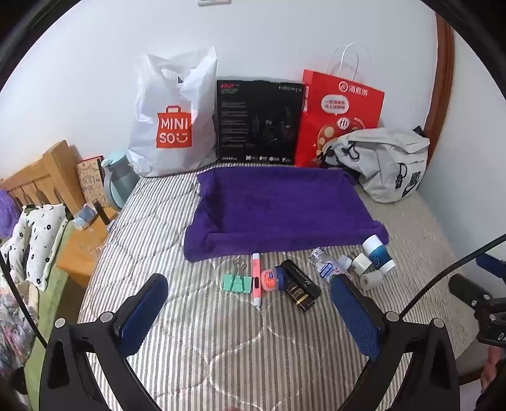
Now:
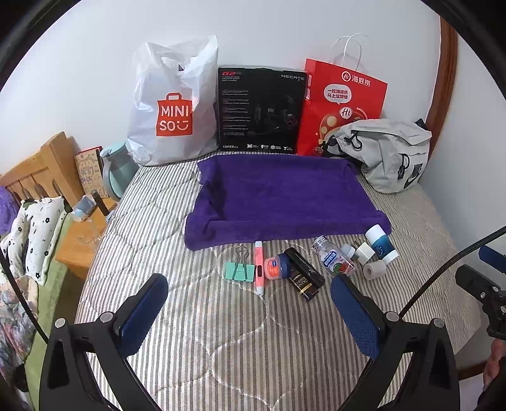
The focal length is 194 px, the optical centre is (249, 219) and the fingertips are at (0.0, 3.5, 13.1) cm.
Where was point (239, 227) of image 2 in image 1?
[237, 239]
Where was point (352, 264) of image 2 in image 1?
[348, 275]
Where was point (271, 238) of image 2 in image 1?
[268, 250]
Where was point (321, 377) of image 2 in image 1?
[316, 386]
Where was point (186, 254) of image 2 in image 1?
[185, 265]
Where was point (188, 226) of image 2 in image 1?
[187, 238]
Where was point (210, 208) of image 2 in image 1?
[209, 220]
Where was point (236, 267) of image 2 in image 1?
[233, 278]
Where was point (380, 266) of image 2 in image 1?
[377, 276]
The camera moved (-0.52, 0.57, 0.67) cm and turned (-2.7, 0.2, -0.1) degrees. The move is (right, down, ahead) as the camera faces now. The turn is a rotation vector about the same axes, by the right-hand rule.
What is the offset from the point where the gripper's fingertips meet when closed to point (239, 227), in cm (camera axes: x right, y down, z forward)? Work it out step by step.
Match in image 1: (237, 239)
Lens distortion: small
Without the rotation = (237, 239) rotated by (2.7, -0.2, 0.1) degrees = (236, 230)
Shift in x = 236 - 239 = -3 px, too small to triangulate
Depth by eye ≈ 30.1 cm
Right of the camera = (x - centre x) · depth / focal length = (239 - 249) · 30.1 / 194 = -1.6 cm
Down from the camera = (y - centre y) · depth / focal length = (227 - 219) · 30.1 / 194 = 1.2 cm
From the fingertips = (right, down, depth) - fingertips = (-1.6, 1.2, 30.1) - (0.0, 3.5, 13.1) = (-1.6, -2.3, 17.0) cm
Between the fingers? no
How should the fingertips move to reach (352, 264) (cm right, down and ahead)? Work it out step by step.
Match in image 1: (348, 275)
Lens distortion: too large to triangulate
Depth by eye ≈ 25.4 cm
Right of the camera ≈ 15.2 cm
Down from the camera ≈ 6.8 cm
From the fingertips = (right, down, depth) - fingertips = (15.2, 6.8, 25.4) - (0.0, 3.5, 13.1) = (15.2, 3.3, 12.3) cm
Between the fingers? no
